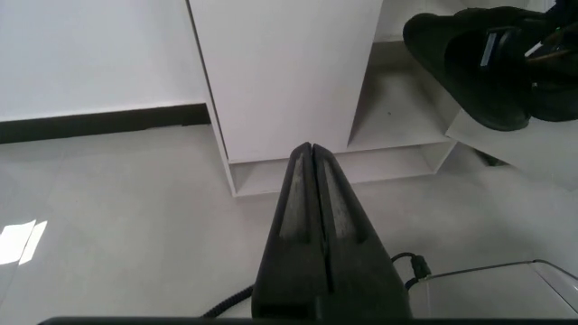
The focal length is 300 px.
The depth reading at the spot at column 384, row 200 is 61 cm.
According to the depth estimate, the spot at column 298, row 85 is 42 cm from the camera.
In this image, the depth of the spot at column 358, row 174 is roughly 64 cm.
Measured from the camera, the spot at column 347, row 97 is 45 cm away.
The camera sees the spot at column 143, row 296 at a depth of 49 cm.
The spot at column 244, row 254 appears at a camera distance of 54 cm.
